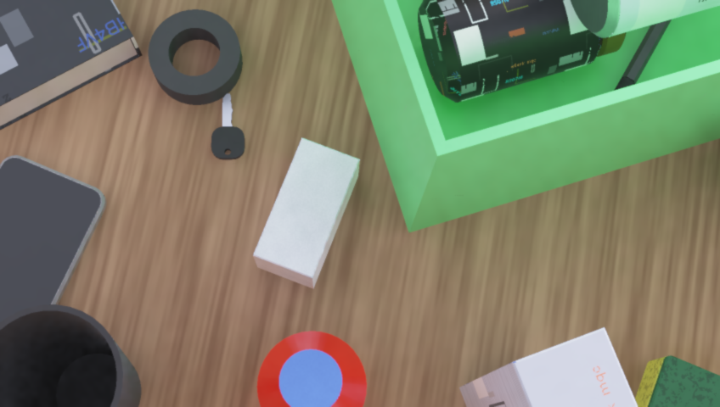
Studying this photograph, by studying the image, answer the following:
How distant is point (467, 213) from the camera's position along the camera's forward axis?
629 mm

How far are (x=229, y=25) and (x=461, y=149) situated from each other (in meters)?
0.230

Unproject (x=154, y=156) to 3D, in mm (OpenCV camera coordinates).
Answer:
(-128, -29, 638)

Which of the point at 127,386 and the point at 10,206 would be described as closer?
the point at 127,386

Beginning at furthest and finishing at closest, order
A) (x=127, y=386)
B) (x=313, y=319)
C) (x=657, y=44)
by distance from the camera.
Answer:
1. (x=657, y=44)
2. (x=313, y=319)
3. (x=127, y=386)

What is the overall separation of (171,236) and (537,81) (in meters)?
0.250

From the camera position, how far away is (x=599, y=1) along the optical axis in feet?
1.803

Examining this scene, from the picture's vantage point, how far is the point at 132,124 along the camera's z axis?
64.2 centimetres

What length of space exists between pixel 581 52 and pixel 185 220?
0.853ft

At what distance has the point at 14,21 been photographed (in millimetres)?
622

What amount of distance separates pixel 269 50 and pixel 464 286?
19.5 centimetres

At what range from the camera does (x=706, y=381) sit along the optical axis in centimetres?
57.6

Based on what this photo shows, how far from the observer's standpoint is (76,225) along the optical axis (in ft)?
2.026

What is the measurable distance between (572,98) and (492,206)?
89mm

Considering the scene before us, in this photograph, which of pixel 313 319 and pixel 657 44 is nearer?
pixel 313 319

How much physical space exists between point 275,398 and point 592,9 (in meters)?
0.270

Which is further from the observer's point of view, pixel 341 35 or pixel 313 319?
pixel 341 35

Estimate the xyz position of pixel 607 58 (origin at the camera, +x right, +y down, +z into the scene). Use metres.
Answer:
(0.159, -0.094, 0.659)

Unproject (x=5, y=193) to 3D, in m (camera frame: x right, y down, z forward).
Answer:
(-0.215, -0.006, 0.621)

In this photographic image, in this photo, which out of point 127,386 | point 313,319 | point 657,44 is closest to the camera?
point 127,386

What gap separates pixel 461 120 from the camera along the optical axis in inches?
25.43

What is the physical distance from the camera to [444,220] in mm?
627

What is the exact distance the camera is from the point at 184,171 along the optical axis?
0.636 m
